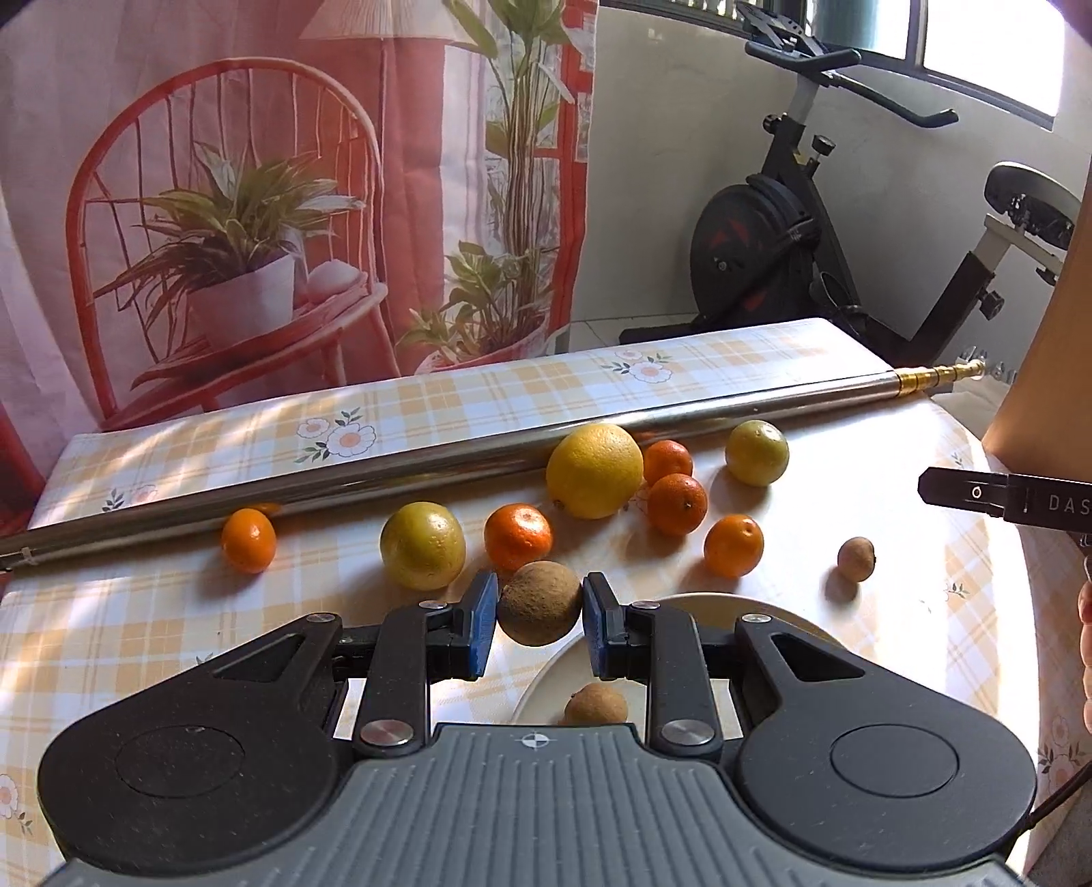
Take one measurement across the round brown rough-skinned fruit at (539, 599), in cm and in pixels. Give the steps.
Physical size ≈ 2.5 cm
Endpoints: (539, 561), (539, 646)
Size in the image = 646 − 561 = 85 px
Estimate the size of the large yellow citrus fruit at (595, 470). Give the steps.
Physical size ≈ 6.0 cm
Endpoints: (565, 509), (627, 432)
Size in the image = √((627 − 565)² + (509 − 432)²) = 99 px
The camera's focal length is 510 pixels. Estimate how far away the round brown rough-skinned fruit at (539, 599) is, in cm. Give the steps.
Distance from the camera = focal length × physical size / size in the image = 510 × 2.5 / 85 = 15.0 cm
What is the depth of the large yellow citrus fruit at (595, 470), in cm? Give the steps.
Distance from the camera = focal length × physical size / size in the image = 510 × 6.0 / 99 = 30.9 cm
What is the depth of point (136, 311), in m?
0.398
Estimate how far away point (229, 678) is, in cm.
7.1
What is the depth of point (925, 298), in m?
0.937
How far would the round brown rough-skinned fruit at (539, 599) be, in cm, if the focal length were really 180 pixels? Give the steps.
Distance from the camera = focal length × physical size / size in the image = 180 × 2.5 / 85 = 5.3 cm
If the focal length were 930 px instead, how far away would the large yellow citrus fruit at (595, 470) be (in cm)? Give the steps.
Distance from the camera = focal length × physical size / size in the image = 930 × 6.0 / 99 = 56.4 cm
